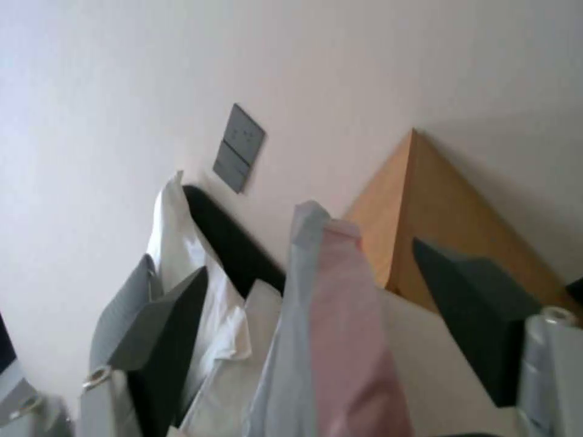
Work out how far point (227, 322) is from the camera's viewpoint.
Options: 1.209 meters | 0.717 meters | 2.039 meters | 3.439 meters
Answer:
0.717 meters
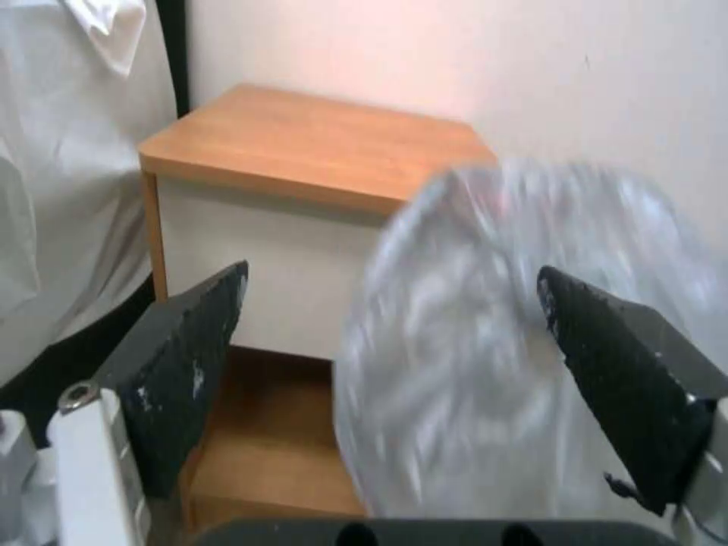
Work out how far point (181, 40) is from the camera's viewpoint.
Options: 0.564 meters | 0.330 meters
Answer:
0.564 meters
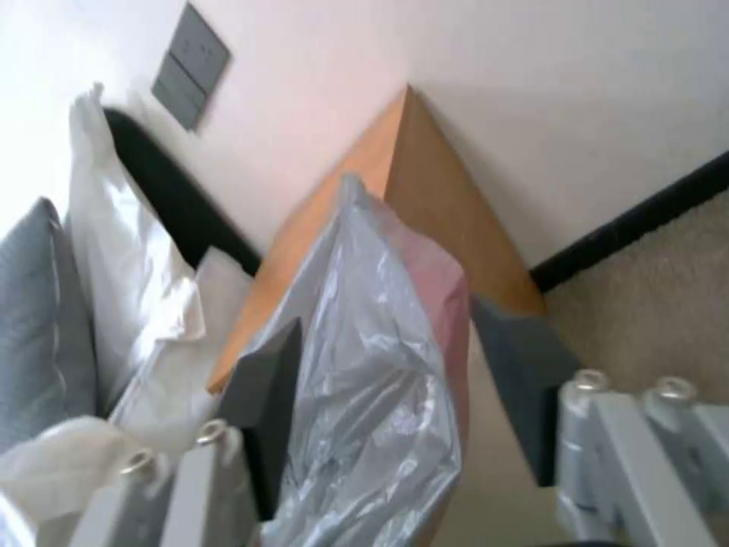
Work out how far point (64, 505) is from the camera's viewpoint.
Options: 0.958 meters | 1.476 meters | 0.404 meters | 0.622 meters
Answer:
0.404 meters
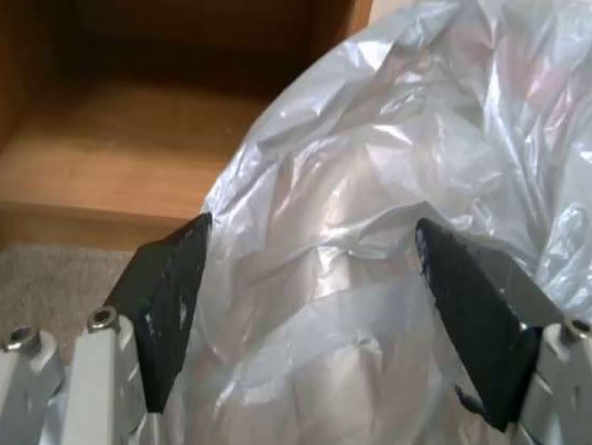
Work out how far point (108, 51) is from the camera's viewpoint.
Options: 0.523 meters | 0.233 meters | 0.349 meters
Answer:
0.523 meters
